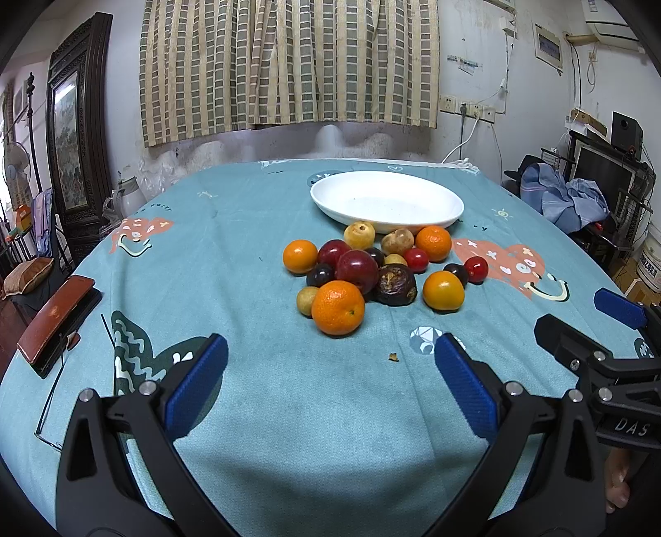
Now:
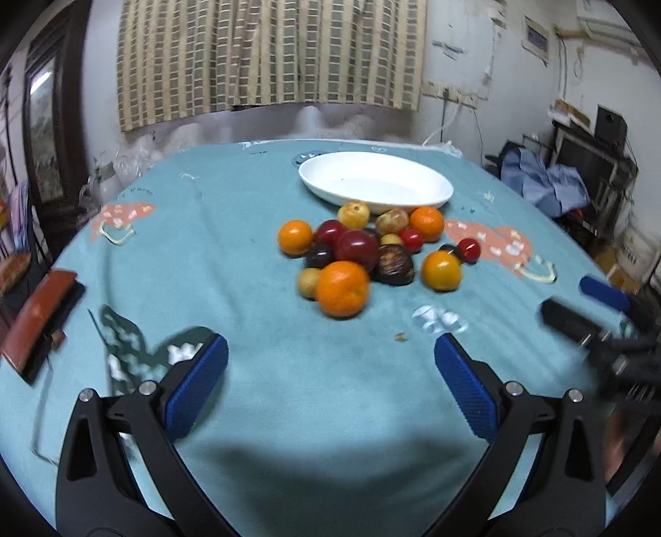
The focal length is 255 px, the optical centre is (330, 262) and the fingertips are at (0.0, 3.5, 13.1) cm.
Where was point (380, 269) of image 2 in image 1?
[381, 289]
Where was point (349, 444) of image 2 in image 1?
[330, 457]
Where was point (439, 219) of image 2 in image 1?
[446, 238]
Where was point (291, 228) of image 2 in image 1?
[295, 247]
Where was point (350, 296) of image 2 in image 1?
[344, 315]
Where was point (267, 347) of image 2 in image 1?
[264, 361]
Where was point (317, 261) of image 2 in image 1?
[318, 280]
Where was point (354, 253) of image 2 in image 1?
[352, 272]
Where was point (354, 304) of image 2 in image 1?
[347, 323]
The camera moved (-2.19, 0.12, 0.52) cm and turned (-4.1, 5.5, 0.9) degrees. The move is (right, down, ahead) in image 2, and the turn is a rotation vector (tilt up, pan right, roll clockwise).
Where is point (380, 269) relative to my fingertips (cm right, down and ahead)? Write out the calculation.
In image 1: (381, 289)
Lens distortion: small
Corrected for the turn = (381, 289) rotated by (4.1, -5.5, -0.9) degrees = (356, 270)
Parallax in x = 356 - 380 = -24 px
Pixels from centre = 356 - 330 = 26 px
Depth = (focal length × move right - pixels from centre × move ahead) / parallax = (255 × (-2.19) - 26 × 0.52) / (-24) = (-558.45 - 13.52) / (-24) = -571.97 / (-24) = 23.8 cm
Right of the camera = (x - centre x) × depth / focal length = (380 - 330) × 23.8 / 255 = 4.7 cm
Down from the camera = (y - centre y) × depth / focal length = (269 - 262) × 23.8 / 255 = 0.7 cm
From the fingertips = (right, down, depth) - fingertips = (4.7, 0.7, 23.8) - (0.0, 3.5, 13.1) = (4.7, -2.8, 10.7) cm
Between the fingers? no
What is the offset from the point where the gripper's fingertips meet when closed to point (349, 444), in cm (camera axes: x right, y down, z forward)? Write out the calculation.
In image 1: (330, 457)
Lens distortion: too large to triangulate
Estimated depth ≈ 12.2 cm
Right of the camera ≈ 1.1 cm
Down from the camera ≈ 10.8 cm
From the fingertips = (right, down, depth) - fingertips = (1.1, 10.8, 12.2) - (0.0, 3.5, 13.1) = (1.1, 7.3, -0.9) cm
Between the fingers? no
